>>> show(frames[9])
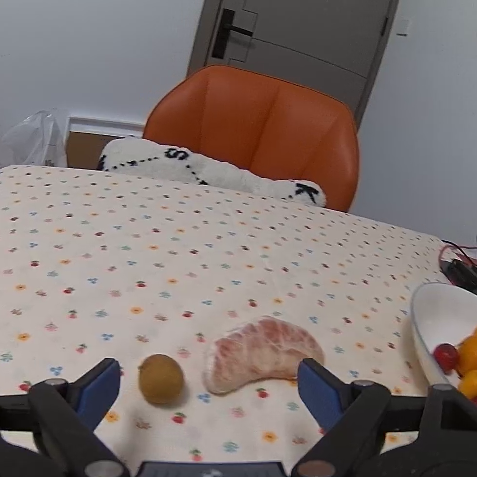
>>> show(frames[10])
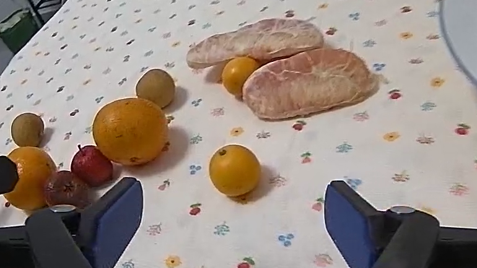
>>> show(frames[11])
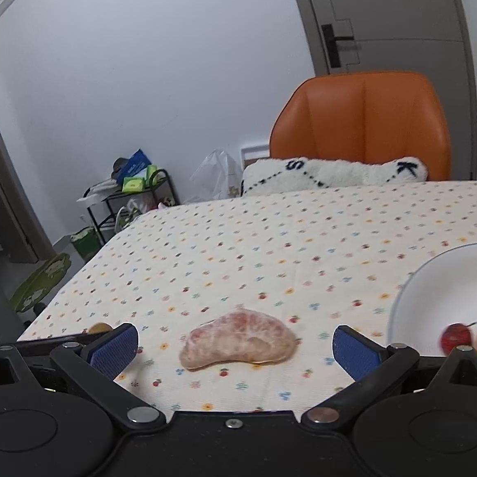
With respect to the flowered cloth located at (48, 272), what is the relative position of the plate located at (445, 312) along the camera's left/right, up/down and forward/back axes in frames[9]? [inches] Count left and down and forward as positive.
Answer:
[-14.4, 1.5, 2.0]
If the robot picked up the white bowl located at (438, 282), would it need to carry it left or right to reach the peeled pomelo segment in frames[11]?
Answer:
left
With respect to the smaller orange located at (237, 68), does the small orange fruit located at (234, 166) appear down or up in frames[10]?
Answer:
down
